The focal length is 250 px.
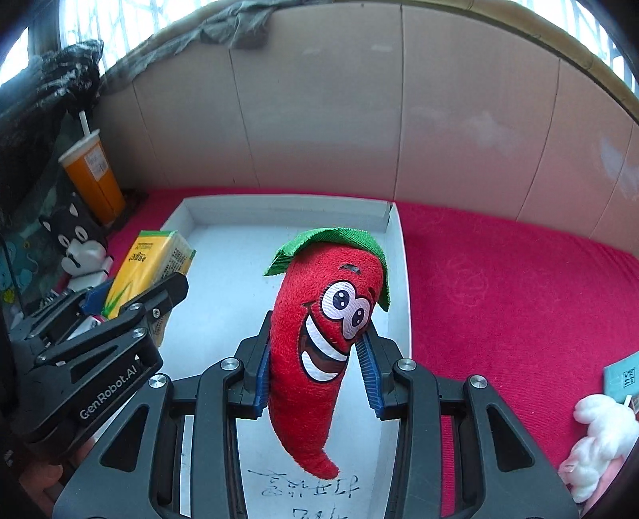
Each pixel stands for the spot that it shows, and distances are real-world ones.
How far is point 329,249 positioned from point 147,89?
40.0cm

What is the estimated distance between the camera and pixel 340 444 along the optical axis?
135mm

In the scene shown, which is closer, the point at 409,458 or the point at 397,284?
the point at 409,458

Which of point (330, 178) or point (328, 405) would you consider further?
point (330, 178)

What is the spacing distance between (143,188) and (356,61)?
460 mm

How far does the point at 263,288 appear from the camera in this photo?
22.8 centimetres

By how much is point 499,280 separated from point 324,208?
0.207 meters

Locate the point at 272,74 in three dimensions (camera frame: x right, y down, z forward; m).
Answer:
(-0.051, -0.215, 0.221)

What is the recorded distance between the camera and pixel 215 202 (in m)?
0.271

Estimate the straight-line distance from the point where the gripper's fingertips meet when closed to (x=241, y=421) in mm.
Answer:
103

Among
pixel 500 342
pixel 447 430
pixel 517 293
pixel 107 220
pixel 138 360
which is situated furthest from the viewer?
pixel 107 220

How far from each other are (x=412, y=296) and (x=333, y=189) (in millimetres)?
185

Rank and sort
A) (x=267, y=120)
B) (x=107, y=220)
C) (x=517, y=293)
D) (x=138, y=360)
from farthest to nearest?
(x=107, y=220), (x=267, y=120), (x=517, y=293), (x=138, y=360)

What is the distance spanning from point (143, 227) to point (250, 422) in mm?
325

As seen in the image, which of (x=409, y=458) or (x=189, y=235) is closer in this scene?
(x=409, y=458)

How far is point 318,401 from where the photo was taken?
8.2 centimetres

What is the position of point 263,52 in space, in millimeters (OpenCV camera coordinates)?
(-60, -237, 199)

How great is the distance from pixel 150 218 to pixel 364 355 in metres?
0.387

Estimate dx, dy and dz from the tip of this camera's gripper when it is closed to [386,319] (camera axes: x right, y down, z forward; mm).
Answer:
(58, 12, 68)

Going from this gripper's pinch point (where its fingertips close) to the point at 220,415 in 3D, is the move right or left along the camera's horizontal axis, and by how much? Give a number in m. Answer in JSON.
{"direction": "left", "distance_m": 0.027}

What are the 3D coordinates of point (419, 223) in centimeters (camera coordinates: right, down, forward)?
(12.3, -4.5, 27.5)

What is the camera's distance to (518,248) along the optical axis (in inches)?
9.14

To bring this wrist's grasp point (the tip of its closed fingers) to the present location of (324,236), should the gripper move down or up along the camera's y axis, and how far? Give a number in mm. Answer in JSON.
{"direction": "up", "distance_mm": 46}

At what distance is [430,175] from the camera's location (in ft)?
0.892

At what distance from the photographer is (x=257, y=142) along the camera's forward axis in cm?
29.6

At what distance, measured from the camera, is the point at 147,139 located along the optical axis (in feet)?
1.029

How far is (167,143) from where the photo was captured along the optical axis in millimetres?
317
